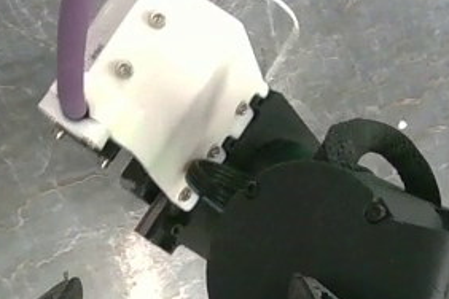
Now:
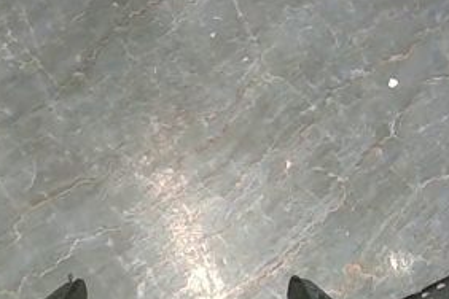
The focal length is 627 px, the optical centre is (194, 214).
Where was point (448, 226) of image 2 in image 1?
hidden
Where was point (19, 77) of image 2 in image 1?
[48, 58]
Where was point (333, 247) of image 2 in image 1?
hidden
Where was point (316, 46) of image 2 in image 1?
[338, 78]
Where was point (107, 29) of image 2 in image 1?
hidden
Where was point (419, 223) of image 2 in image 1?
hidden
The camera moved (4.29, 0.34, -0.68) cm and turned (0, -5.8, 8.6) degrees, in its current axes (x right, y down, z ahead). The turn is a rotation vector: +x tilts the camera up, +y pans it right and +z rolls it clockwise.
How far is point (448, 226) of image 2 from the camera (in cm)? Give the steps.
In image 1: hidden, so can't triangulate
Estimated depth ≈ 46.0 cm
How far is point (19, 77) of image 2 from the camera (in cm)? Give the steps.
In image 1: (48, 58)
Lens distortion: small
Without the rotation = (48, 58) rotated by (0, 5.8, -8.6) degrees = (92, 80)
Shift in x = 92 - 19 = 73 px
Pixels from centre = 92 - 194 = -102 px
Depth = (focal length × move right - pixels from centre × move ahead) / shift = (627 × 4.29 - (-102) × (-0.68)) / 73 = (2689.83 - 69.36) / 73 = 2620.47 / 73 = 35.9 cm
